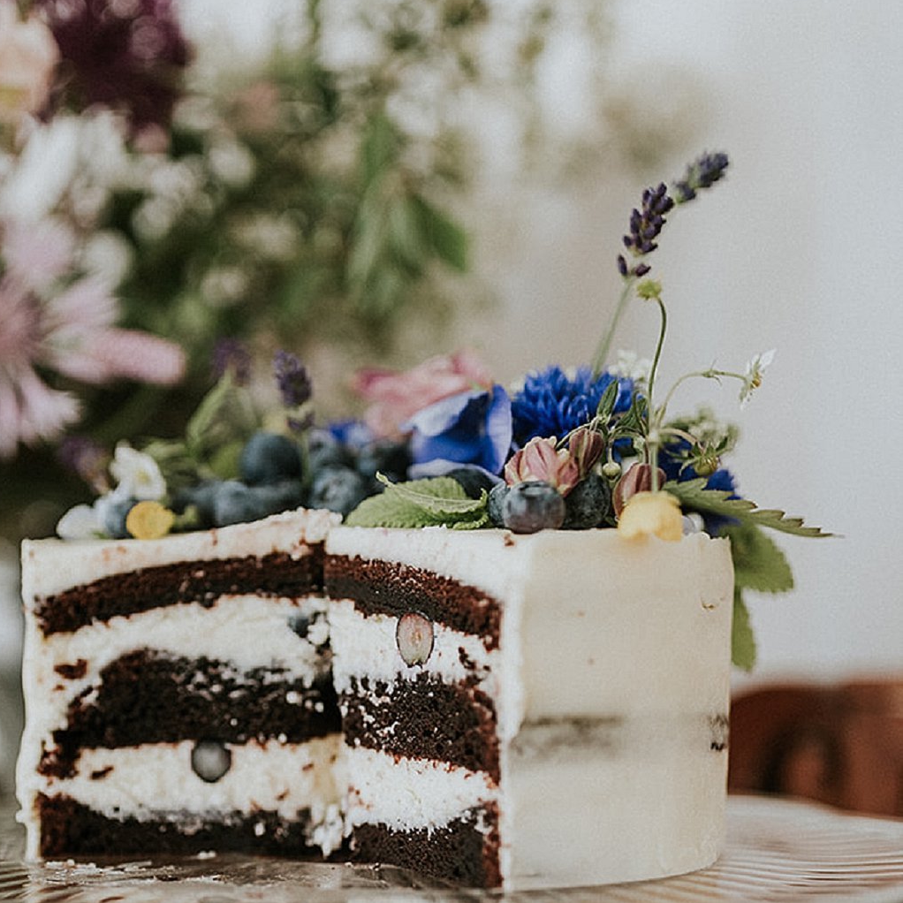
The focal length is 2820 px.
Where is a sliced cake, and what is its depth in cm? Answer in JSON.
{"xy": [530, 702], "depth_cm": 64.0}
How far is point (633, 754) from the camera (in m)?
0.652
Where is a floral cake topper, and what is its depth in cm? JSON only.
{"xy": [474, 446], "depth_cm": 70.1}
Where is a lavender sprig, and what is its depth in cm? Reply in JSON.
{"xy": [651, 236], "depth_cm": 65.3}
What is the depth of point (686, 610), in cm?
65.7
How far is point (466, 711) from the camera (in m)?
0.659
